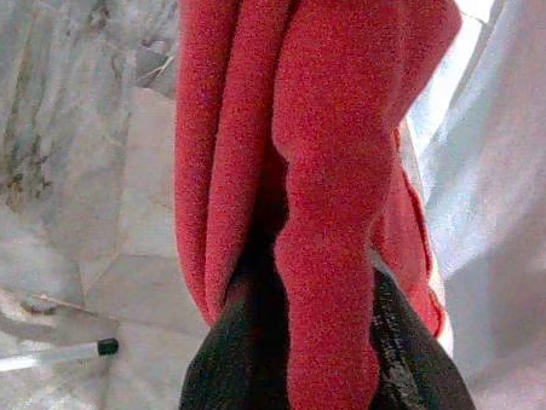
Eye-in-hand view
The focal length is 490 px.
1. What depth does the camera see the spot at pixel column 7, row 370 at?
~806 mm
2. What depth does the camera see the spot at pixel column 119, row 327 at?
~800 mm
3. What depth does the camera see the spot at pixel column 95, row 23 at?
~1103 mm
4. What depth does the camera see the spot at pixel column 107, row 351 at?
~776 mm
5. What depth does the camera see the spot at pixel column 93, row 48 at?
~1070 mm
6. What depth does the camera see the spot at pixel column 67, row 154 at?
~961 mm
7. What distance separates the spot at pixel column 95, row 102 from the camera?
~1003 mm
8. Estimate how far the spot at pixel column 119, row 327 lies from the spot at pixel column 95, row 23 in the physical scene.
~701 mm
